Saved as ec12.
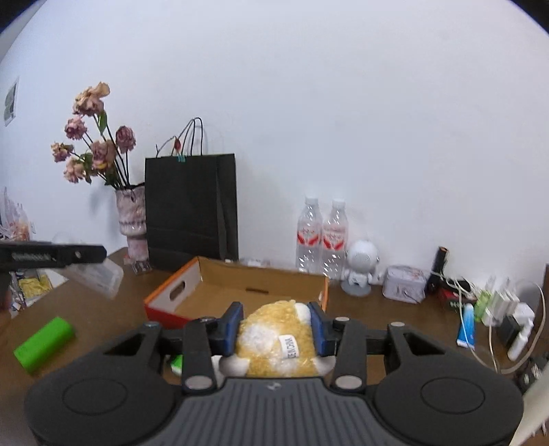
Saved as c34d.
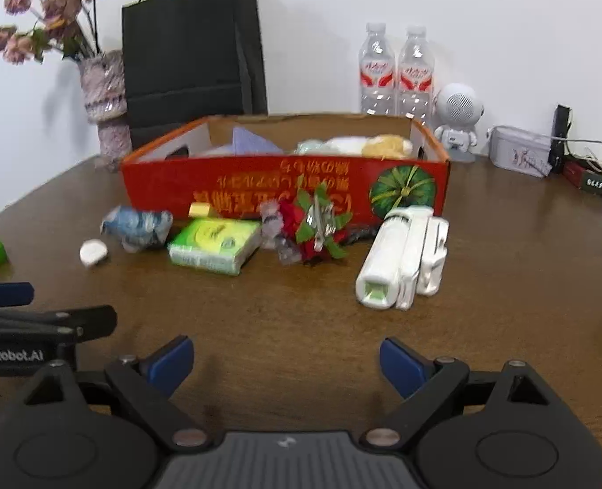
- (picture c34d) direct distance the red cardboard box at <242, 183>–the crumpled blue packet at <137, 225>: 105 millimeters.
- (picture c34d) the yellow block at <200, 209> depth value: 285 millimeters.
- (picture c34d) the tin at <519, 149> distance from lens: 449 millimeters.
